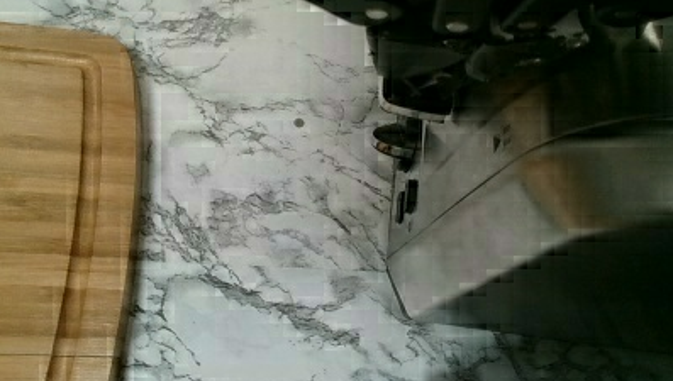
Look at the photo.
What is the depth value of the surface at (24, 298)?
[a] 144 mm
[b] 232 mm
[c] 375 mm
[b] 232 mm

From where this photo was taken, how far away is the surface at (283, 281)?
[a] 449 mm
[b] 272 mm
[b] 272 mm

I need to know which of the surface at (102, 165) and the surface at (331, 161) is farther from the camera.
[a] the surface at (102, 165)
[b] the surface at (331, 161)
[b] the surface at (331, 161)

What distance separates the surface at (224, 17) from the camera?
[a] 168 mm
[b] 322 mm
[b] 322 mm

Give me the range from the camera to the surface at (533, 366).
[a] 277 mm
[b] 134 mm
[a] 277 mm

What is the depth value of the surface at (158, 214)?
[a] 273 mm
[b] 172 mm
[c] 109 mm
[a] 273 mm

